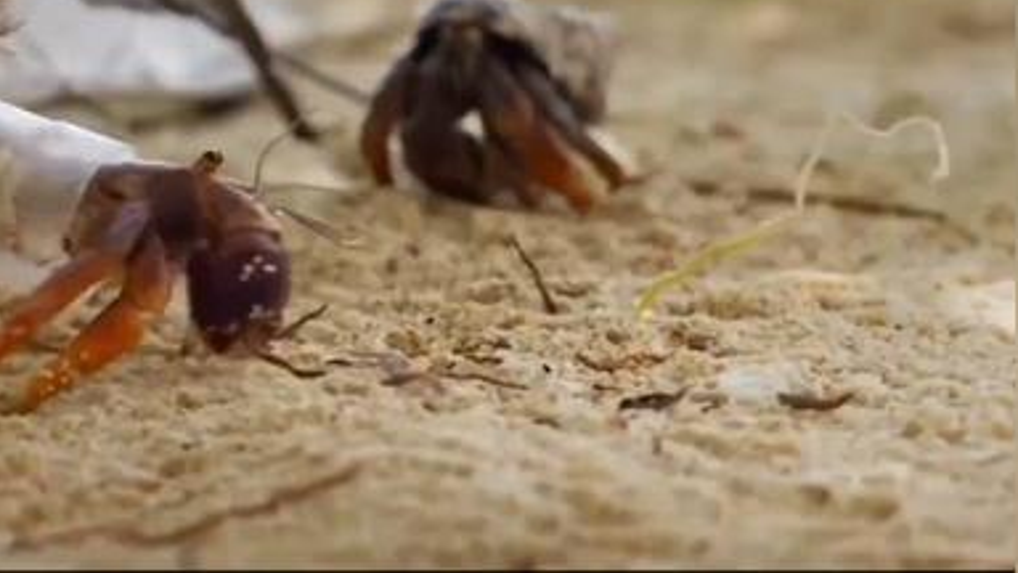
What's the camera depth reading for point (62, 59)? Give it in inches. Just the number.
21.5

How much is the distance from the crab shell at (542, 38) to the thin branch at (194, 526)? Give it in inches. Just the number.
7.0

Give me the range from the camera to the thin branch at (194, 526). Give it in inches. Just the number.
14.2

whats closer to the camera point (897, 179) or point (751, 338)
point (751, 338)

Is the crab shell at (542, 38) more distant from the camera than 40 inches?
no

